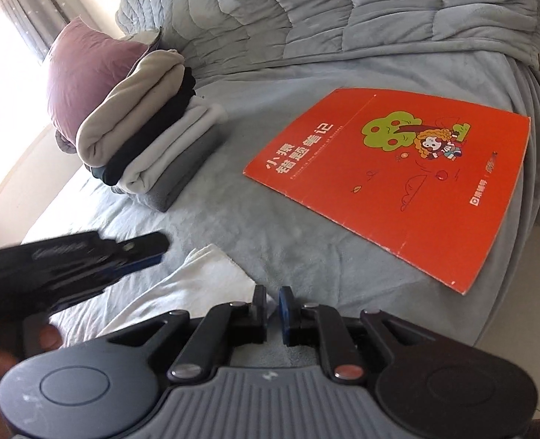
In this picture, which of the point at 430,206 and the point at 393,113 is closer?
the point at 430,206

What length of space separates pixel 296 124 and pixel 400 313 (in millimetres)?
229

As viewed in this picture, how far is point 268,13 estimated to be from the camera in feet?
1.333

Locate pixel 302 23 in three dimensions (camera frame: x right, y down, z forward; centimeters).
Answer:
(5.5, -32.5, 37.5)

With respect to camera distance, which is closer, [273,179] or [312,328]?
[312,328]

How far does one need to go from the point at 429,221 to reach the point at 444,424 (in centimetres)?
14.0

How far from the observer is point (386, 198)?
17.8 centimetres

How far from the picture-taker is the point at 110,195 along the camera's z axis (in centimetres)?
54.3

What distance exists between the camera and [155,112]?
333 millimetres

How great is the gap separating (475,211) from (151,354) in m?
0.178

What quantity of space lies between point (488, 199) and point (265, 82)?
16.88 inches

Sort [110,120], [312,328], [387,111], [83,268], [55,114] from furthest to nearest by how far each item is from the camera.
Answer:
[55,114], [110,120], [387,111], [83,268], [312,328]

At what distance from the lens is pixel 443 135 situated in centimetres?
18.1

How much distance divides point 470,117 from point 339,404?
236 millimetres

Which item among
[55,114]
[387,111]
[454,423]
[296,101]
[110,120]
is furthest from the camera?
[55,114]

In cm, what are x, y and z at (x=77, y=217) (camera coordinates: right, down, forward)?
(-51.7, -0.9, 61.4)

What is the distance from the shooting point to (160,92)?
0.322 m

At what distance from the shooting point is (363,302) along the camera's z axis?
145mm

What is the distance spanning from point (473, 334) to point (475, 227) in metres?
0.062

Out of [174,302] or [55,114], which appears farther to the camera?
[55,114]

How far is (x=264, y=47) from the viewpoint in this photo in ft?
1.531

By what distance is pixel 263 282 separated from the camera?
0.187 meters

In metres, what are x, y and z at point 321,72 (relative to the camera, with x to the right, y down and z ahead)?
(0.078, -0.222, 0.371)
